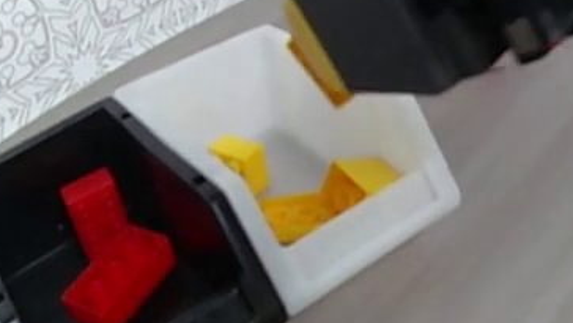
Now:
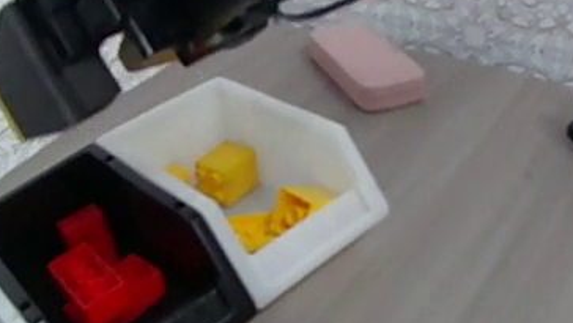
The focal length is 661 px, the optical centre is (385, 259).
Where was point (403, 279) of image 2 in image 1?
[472, 286]
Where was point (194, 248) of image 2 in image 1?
[214, 234]
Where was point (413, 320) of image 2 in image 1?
out of view
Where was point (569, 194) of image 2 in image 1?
out of view
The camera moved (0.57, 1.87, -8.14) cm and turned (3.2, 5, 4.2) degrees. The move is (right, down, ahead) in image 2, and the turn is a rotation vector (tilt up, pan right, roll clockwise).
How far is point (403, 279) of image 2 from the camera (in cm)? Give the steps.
Same point in image 1: (472, 286)
Lens distortion: small
Without the rotation = (472, 286) rotated by (-3.2, -5, -4.2) degrees = (417, 318)
Parallax in y = 318 − 279 = 39 px
Pixels from centre = 318 − 259 = 59 px
Depth = (focal length × move down − pixels from centre × move ahead) ÷ parallax = (661 × 1.87 − 59 × (-8.14)) ÷ 39 = (1236.07 − (-480.26)) ÷ 39 = 1716.33 ÷ 39 = 44.0 cm
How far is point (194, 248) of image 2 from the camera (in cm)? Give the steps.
Same point in image 1: (214, 234)
Lens distortion: too large to triangulate
Depth by eye ≈ 38.0 cm
